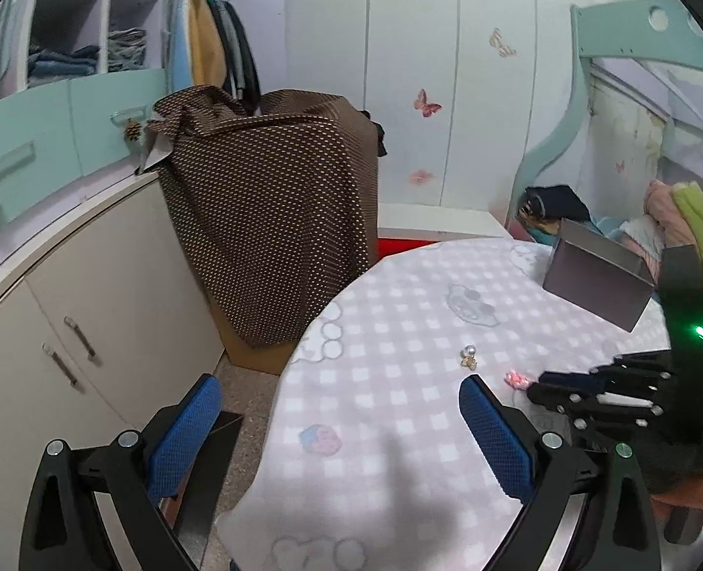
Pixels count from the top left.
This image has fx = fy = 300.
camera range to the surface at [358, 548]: 4.4 inches
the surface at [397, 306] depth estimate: 11.1 inches
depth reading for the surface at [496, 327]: 10.2 inches
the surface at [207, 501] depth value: 24.8 inches
